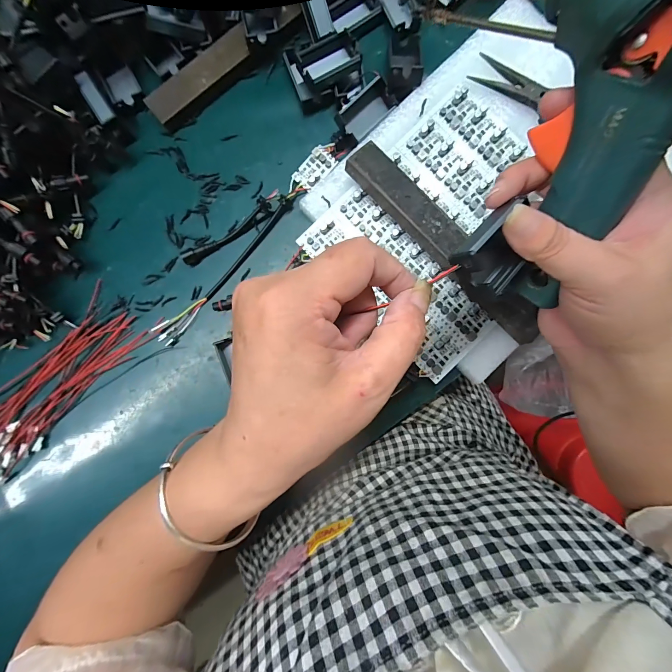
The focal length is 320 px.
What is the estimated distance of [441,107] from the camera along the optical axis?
285 mm

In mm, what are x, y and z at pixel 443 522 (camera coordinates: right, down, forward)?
(62, 108, 187)

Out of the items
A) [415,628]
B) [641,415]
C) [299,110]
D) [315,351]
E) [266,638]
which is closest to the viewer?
[315,351]

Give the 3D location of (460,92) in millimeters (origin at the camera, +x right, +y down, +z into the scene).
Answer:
(108, -212, 283)

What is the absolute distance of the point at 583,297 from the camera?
0.158 meters

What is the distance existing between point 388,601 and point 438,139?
333 millimetres

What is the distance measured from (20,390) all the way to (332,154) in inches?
14.08

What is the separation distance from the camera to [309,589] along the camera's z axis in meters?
0.182

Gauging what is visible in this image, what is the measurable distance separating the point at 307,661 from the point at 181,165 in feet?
1.212

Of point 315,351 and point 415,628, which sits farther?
point 415,628

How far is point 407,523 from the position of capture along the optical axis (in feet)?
0.623

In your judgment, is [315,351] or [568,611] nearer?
[315,351]

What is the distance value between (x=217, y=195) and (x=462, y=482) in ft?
1.041

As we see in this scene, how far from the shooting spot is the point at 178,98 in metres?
0.292

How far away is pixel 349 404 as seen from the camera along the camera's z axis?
0.127 meters

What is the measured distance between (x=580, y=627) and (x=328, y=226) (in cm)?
28.7

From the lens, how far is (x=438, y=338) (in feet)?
0.920

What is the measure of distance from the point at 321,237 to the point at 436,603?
257 mm

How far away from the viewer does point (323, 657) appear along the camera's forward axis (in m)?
0.147

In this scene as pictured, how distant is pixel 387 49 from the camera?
0.304 metres

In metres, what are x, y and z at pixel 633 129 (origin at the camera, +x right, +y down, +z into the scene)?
(0.122, -0.085, 0.134)

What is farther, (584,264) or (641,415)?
(641,415)

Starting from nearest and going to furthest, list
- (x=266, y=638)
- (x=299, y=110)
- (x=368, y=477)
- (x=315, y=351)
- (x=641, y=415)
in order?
(x=315, y=351)
(x=266, y=638)
(x=641, y=415)
(x=368, y=477)
(x=299, y=110)
